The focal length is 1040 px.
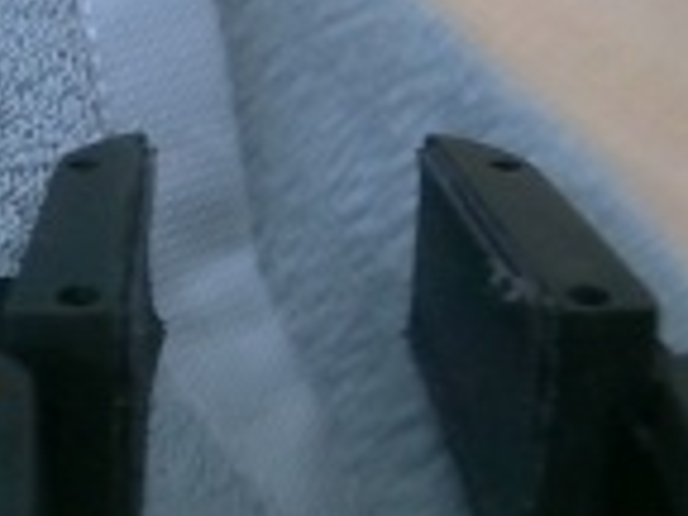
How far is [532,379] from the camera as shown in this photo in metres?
0.077

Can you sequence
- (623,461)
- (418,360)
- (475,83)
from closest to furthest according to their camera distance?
(623,461) → (418,360) → (475,83)

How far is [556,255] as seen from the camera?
3.20 inches

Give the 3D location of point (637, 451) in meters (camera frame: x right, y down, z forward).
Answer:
(0.020, 0.013, 0.076)

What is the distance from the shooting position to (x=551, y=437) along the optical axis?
78 millimetres

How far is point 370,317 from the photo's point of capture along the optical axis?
10.7cm

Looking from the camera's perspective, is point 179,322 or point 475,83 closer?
point 179,322

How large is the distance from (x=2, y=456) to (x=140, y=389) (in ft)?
0.066

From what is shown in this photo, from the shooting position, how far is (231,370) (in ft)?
0.329

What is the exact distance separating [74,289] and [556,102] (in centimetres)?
8.4

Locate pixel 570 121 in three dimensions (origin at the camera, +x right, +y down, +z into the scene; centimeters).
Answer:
(2.9, -1.8, 13.9)

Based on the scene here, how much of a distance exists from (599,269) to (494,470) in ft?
0.061

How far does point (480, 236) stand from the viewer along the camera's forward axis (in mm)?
86

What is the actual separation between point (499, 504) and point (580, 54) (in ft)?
0.261

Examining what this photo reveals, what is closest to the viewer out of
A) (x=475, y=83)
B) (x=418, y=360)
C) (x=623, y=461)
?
(x=623, y=461)

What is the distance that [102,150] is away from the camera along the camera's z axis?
94mm

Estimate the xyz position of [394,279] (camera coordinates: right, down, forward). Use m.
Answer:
(0.005, 0.002, 0.110)

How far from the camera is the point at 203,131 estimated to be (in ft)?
0.387

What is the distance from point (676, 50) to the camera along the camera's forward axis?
14.5 centimetres

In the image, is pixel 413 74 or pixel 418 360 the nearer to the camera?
pixel 418 360

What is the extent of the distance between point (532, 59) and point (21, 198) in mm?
73

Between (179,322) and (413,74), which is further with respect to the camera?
(413,74)

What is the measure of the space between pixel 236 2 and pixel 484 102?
40 millimetres
